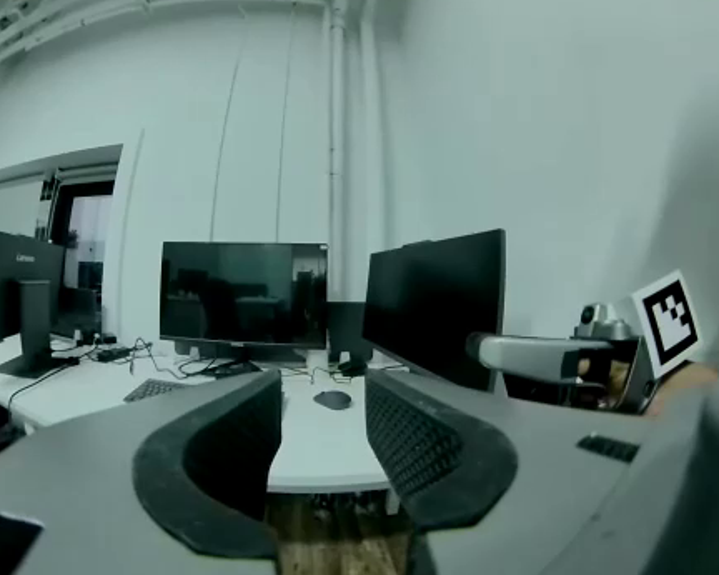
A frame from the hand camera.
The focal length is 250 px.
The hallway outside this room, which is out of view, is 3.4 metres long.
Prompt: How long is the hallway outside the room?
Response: The hallway is 3.4 metres long.

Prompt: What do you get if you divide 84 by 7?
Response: It comes to 12.

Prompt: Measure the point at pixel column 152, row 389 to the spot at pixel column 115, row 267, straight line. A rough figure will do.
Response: ~75cm

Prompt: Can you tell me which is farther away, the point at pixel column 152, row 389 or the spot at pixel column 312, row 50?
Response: the spot at pixel column 312, row 50

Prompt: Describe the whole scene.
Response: Several monitors with dark screens stand on white desks in a room with pale walls, with pipes running up the wall and cables lying on the desk. Two dark gripper fingers reach into the view from the bottom. On the right there is a mechanical device with a square black-and-white marker on it.

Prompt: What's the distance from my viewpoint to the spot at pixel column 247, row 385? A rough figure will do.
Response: ~9cm

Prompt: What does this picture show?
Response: It shows an office workspace with dark computer screens on white desks, seen from a camera mounted on a gripper.

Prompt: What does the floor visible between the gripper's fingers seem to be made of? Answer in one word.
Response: Wood

